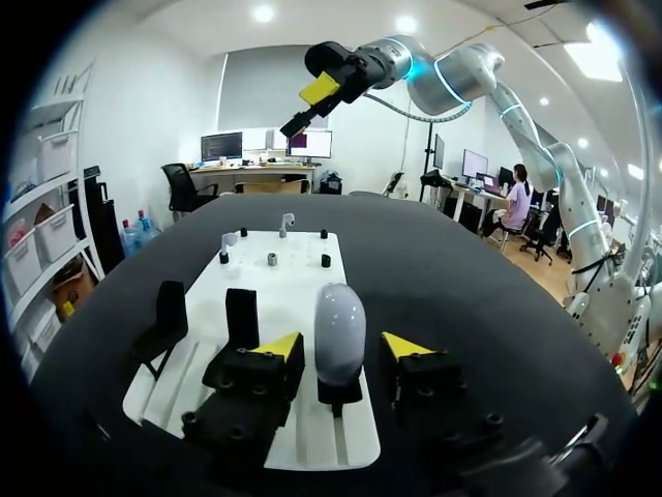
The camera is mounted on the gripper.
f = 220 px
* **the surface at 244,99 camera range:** 2.1 m.
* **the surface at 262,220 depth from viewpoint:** 0.4 m.
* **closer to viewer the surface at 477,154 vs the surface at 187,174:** The surface at 187,174.
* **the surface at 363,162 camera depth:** 2.6 m.
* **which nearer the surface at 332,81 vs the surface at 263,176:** The surface at 332,81.
